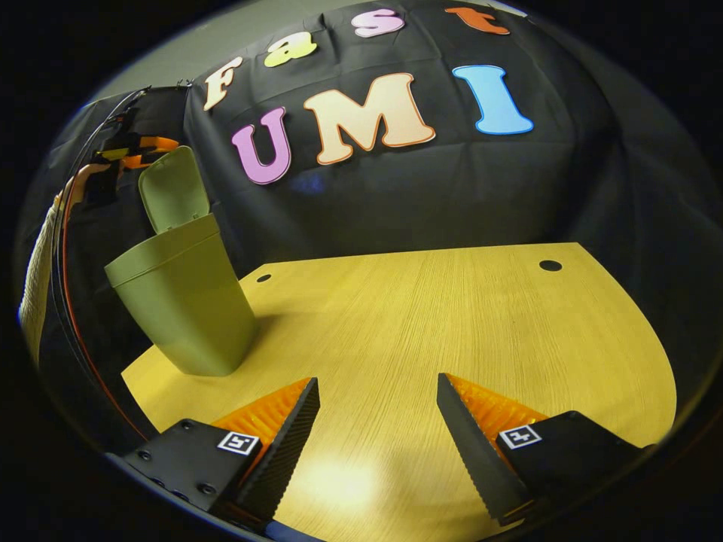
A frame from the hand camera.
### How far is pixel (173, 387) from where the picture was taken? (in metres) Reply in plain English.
Along the camera's viewing axis, pixel (173, 387) is 0.35 metres out.

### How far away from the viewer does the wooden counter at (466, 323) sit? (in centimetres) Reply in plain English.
From where the picture was taken, the wooden counter at (466, 323) is about 37 centimetres away.

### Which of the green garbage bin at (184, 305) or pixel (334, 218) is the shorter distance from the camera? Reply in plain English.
Comparing the green garbage bin at (184, 305) with pixel (334, 218), the nearer to the camera is the green garbage bin at (184, 305).

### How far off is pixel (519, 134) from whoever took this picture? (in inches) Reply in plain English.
The range from the camera to pixel (519, 134) is 18 inches.

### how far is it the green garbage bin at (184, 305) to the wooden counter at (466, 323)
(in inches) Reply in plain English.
The straight-line distance between the green garbage bin at (184, 305) and the wooden counter at (466, 323) is 18 inches.

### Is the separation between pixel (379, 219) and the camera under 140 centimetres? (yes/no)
yes

